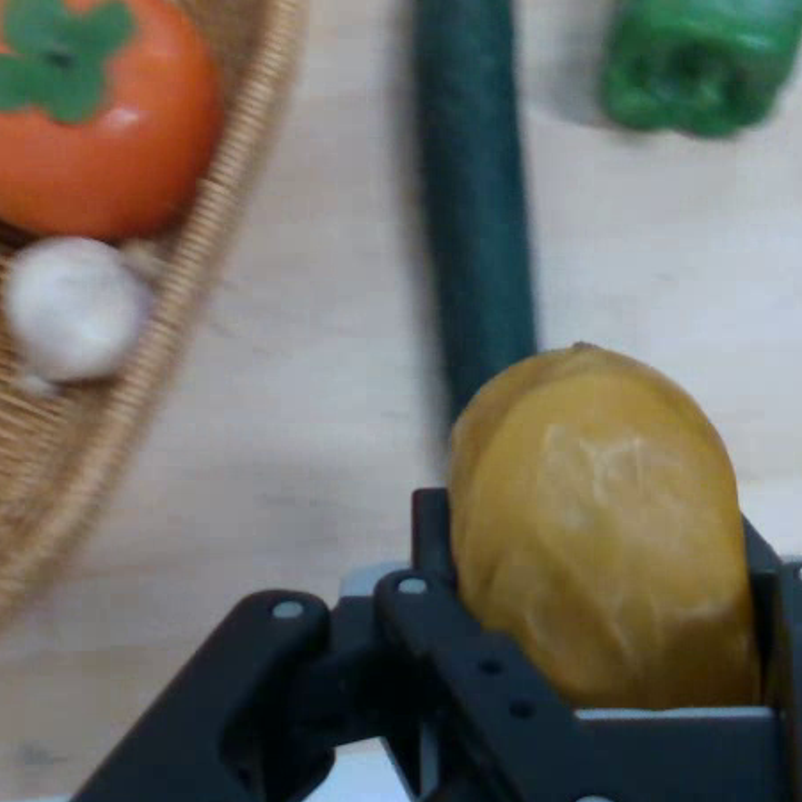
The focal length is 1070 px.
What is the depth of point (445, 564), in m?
0.161
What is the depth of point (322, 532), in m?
0.358
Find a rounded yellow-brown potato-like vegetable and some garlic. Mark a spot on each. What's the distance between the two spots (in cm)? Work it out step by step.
Rounded yellow-brown potato-like vegetable: at (600, 520), depth ≈ 15.1 cm
Garlic: at (75, 306), depth ≈ 33.3 cm
Difference across the image ≈ 13.7 cm
Depth difference = 33.3 - 15.1 = 18.2 cm
Straight-line distance = √(difference across the image² + depth difference²) = √(13.7² + 18.2²) = 22.8 cm
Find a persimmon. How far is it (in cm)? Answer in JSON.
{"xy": [75, 112], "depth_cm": 33.1}
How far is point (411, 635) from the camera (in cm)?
13.3
